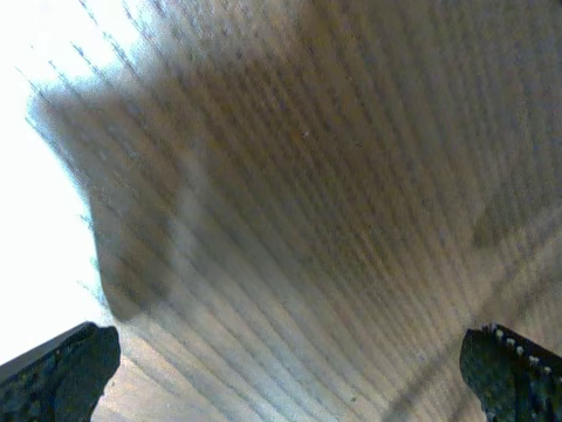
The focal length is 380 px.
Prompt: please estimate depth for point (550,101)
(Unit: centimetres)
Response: 9.0

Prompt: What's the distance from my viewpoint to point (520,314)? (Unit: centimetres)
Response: 13.3

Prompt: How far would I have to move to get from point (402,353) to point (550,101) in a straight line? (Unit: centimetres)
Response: 9.2

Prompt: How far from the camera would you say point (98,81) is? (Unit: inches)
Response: 2.9

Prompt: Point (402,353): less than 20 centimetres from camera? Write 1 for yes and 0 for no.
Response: 1

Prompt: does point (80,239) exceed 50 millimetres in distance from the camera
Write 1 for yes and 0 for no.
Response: 1

